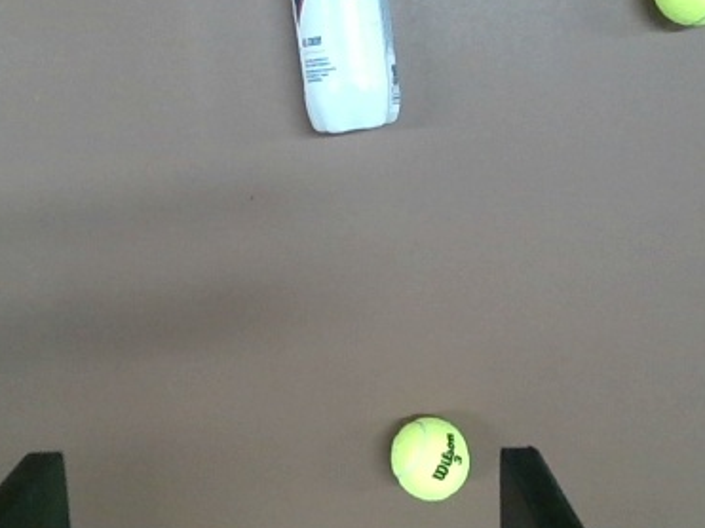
the surface at <428, 308> depth (inches):
26.0
the surface at <381, 109> observed depth (inches):
21.7
the surface at <690, 390> depth (from camera) (inches):
27.2
depth reading for the surface at <510, 232> (inches):
25.4
